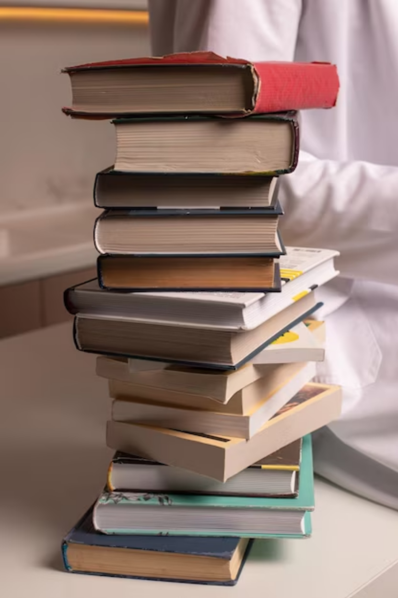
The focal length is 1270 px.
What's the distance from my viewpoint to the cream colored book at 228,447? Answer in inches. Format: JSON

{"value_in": 38.5}

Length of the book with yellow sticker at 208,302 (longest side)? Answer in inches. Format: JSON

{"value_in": 8.4}

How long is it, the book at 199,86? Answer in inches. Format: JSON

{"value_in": 7.7}

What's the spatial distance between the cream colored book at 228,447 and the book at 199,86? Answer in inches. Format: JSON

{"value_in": 10.9}

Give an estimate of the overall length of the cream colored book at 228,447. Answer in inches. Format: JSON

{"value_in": 7.3}

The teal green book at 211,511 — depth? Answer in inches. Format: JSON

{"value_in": 39.6}

